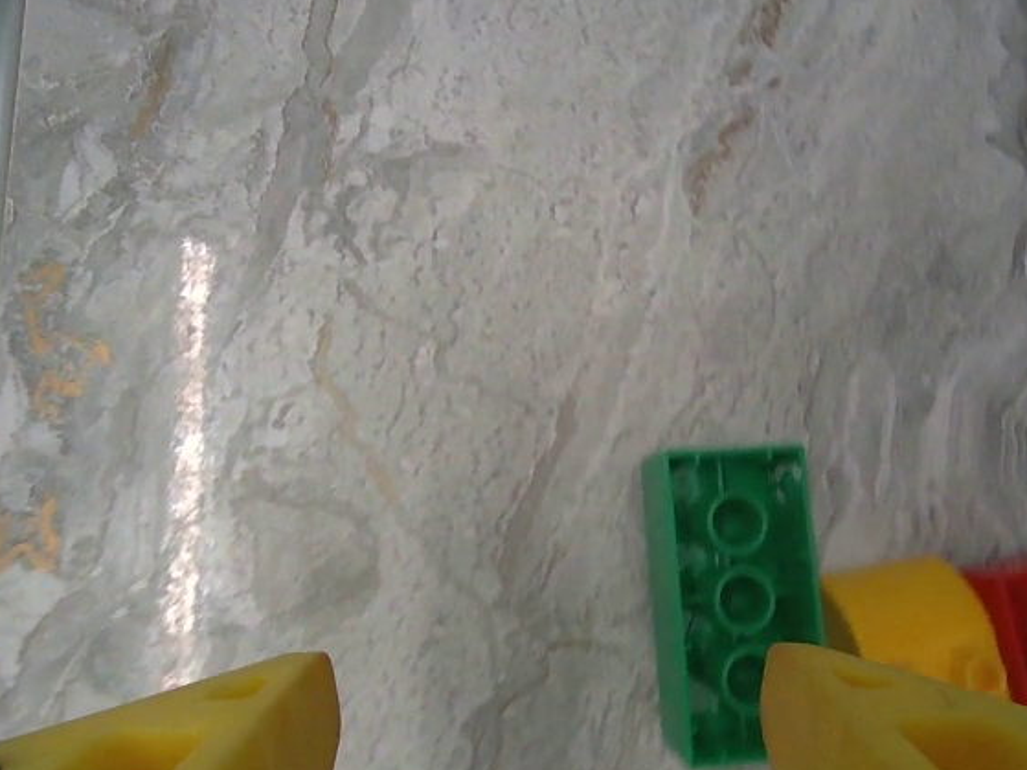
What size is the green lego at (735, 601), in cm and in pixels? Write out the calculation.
Physical span ~ 6.4 cm
Endpoints: (724, 450), (748, 762)
Span in pixels = sqrt((748 - 724)**2 + (762 - 450)**2) = 313 px
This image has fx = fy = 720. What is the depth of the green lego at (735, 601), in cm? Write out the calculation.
Distance from the camera = focal length * physical span / span in pixels = 720 * 6.4 / 313 = 14.7 cm
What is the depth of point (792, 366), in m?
0.181
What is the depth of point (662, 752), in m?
0.163
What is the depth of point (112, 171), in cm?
17.0
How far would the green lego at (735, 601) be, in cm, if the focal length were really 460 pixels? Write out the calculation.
Distance from the camera = focal length * physical span / span in pixels = 460 * 6.4 / 313 = 9.4 cm
